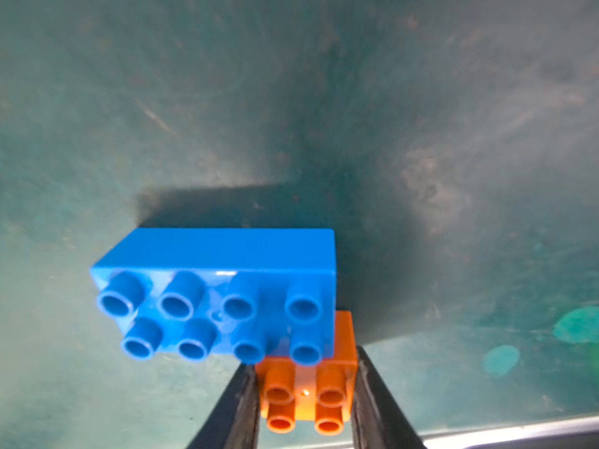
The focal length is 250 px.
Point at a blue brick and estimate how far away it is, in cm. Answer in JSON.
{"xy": [202, 292], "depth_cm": 6.7}
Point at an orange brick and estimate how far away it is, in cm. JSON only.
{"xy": [317, 388], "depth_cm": 7.7}
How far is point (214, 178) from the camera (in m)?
0.074
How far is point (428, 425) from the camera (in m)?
0.127
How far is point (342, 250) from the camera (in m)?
0.083
